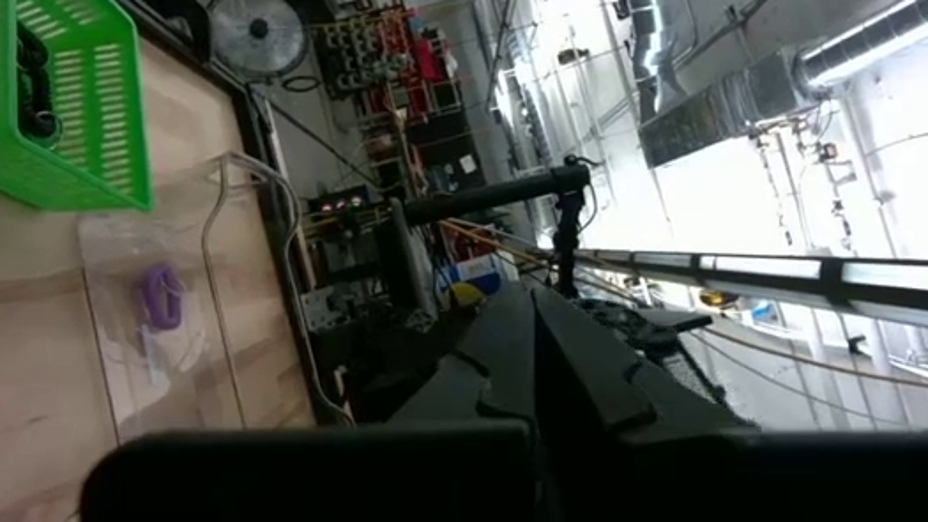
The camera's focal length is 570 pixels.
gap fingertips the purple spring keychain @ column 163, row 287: 43.8 centimeters
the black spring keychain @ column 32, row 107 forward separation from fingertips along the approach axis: 25.8 centimeters
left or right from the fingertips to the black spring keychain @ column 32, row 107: left
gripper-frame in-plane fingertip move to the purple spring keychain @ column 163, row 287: 26.8 centimeters left and 15.8 centimeters down
